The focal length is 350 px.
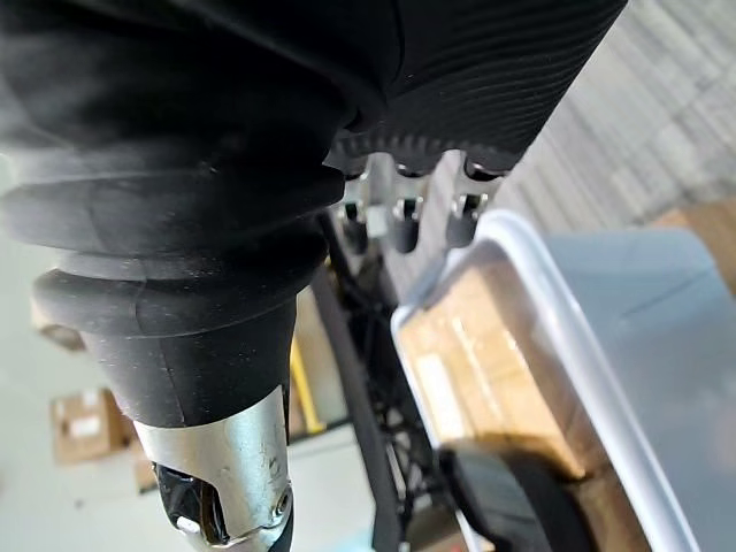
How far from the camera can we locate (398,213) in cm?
18.2

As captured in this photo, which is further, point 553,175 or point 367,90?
point 553,175

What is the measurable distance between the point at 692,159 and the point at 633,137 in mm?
113

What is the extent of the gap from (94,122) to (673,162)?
32.64 inches

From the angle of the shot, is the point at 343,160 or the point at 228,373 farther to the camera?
the point at 343,160

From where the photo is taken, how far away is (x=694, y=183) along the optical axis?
58.0 centimetres

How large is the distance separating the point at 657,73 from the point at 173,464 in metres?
0.859

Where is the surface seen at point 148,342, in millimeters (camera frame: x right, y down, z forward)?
(-40, 10, 66)

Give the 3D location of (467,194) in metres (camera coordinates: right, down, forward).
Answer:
(0.046, -0.040, 0.148)

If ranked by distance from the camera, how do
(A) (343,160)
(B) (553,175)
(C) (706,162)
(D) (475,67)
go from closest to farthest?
(D) (475,67) → (A) (343,160) → (C) (706,162) → (B) (553,175)

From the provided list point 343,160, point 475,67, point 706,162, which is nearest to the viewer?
point 475,67

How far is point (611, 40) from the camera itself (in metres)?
0.641

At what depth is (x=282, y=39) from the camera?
46 millimetres

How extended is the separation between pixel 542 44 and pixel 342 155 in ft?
0.188

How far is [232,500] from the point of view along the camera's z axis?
3.82 inches

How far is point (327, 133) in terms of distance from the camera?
63 millimetres

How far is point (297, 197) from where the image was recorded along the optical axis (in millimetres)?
62

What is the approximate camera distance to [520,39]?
6.4 centimetres

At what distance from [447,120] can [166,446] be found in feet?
0.339

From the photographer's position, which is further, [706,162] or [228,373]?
[706,162]

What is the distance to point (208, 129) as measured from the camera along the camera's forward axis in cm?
4.8

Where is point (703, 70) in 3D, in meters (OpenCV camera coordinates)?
(0.541, -0.346, 0.530)

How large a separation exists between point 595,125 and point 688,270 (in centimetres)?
35.3
